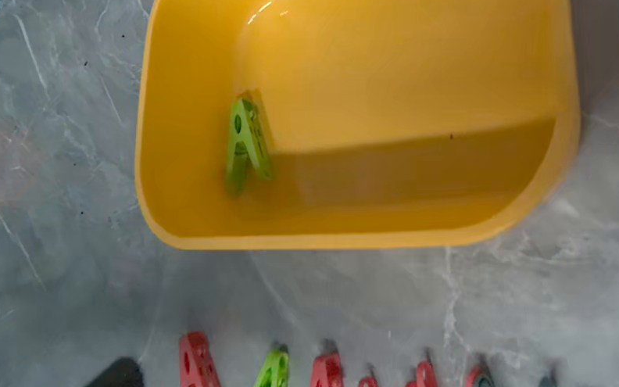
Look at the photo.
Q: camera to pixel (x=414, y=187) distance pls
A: roughly 27.2 centimeters
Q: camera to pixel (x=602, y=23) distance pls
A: roughly 21.6 centimeters
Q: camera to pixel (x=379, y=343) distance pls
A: roughly 28.7 centimeters
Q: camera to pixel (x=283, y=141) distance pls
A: roughly 33.2 centimeters
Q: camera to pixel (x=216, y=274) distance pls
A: roughly 36.9 centimeters
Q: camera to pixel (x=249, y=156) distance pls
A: roughly 33.5 centimeters
